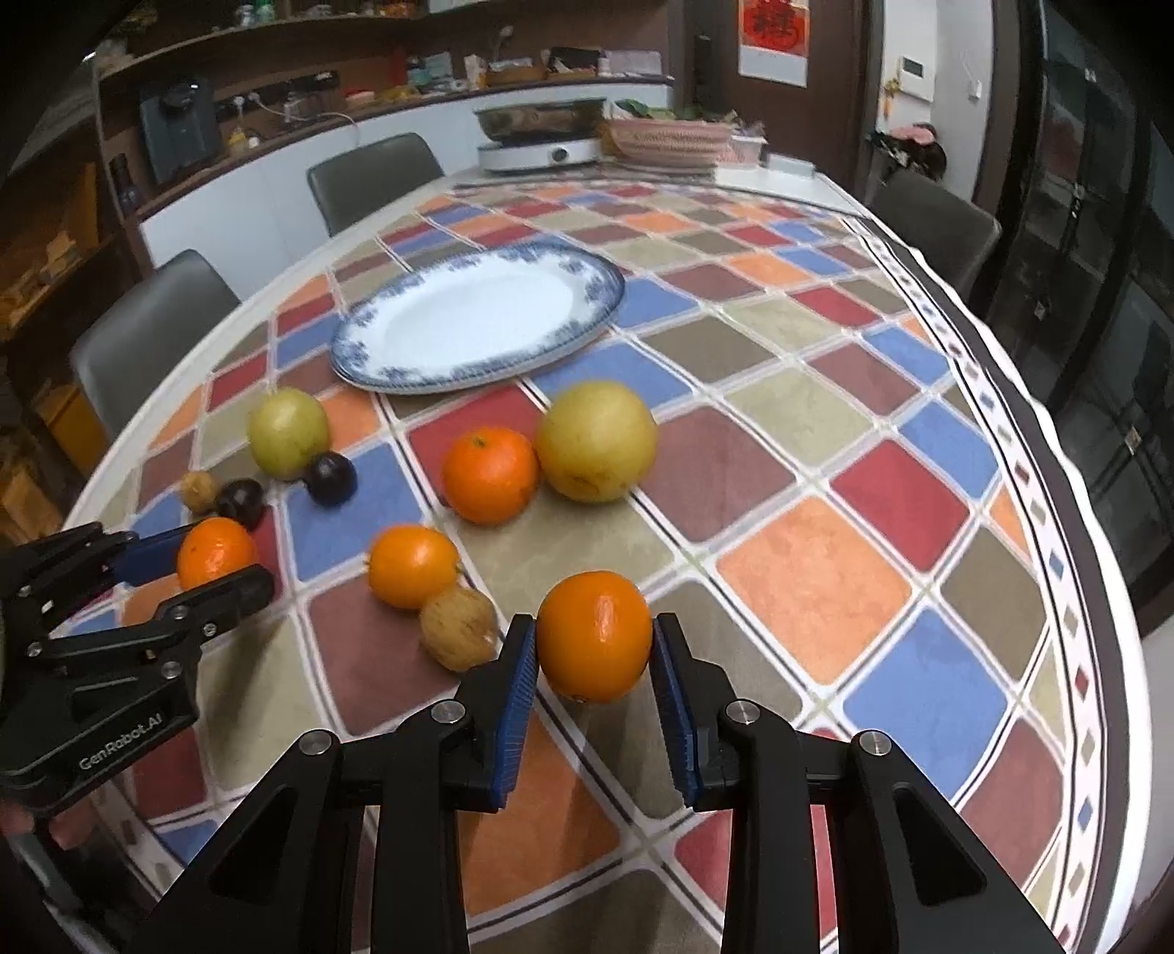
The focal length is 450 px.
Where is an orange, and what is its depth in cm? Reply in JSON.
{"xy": [593, 621], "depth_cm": 10.1}
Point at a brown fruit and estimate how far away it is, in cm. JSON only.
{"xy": [458, 621], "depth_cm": 13.7}
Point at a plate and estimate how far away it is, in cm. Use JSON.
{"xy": [470, 319], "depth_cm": 29.3}
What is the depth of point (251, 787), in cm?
11.2
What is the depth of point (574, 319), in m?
0.271
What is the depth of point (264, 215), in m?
0.737
